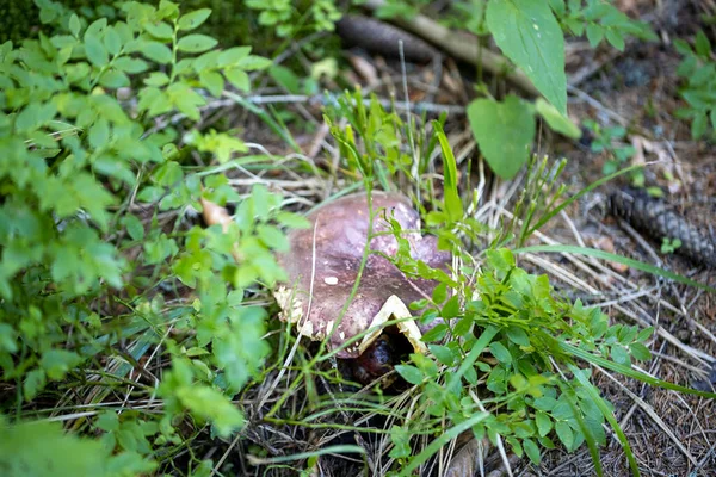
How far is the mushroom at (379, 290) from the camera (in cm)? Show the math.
Edges: (289, 241), (425, 349)
Physical size ≈ 10.9 cm
Size in the image = √((425 − 289)² + (349 − 241)²) = 174 px
Focal length ≈ 980 px
Depth = focal length × physical size / size in the image = 980 × 10.9 / 174 = 61.4 cm
